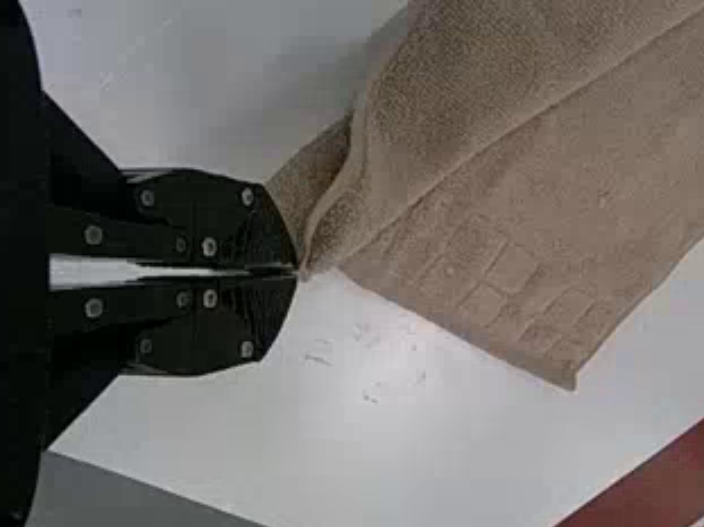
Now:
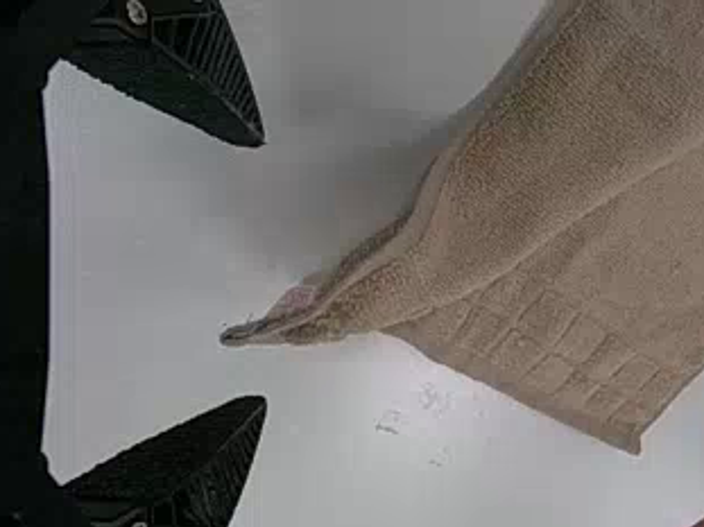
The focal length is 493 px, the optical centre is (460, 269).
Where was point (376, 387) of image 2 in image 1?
[306, 315]
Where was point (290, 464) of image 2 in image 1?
[222, 395]
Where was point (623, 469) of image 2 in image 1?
[562, 407]
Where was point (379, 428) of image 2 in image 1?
[308, 358]
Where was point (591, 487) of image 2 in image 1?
[531, 426]
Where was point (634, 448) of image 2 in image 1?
[570, 385]
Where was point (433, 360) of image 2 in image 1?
[364, 288]
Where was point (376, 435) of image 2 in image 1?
[309, 366]
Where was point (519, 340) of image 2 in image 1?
[448, 267]
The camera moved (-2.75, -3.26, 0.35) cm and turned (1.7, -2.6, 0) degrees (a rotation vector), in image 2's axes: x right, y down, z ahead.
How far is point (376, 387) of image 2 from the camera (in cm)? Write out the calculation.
Same point in image 1: (306, 315)
Lens distortion: small
With the camera's turn undone = (306, 315) rotated by (-1.7, 2.6, 0) degrees = (330, 329)
Parallax in y = 329 − 387 = -58 px
Pixels from centre = 329 − 269 = 60 px
Depth = (focal length × move down − pixels from centre × move ahead) ÷ parallax = (493 × (-3.26) − 60 × 0.35) ÷ (-58) = (-1607.18 − 21) ÷ (-58) = -1628.18 ÷ (-58) = 28.1 cm
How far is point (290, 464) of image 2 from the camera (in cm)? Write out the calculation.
Same point in image 1: (222, 395)
Lens distortion: small
With the camera's turn undone = (222, 395) rotated by (-1.7, 2.6, 0) degrees = (247, 408)
Parallax in y = 408 − 464 = -56 px
Pixels from centre = 408 − 269 = 139 px
Depth = (focal length × move down − pixels from centre × move ahead) ÷ parallax = (493 × (-3.26) − 139 × 0.35) ÷ (-56) = (-1607.18 − 48.65) ÷ (-56) = -1655.83 ÷ (-56) = 29.6 cm
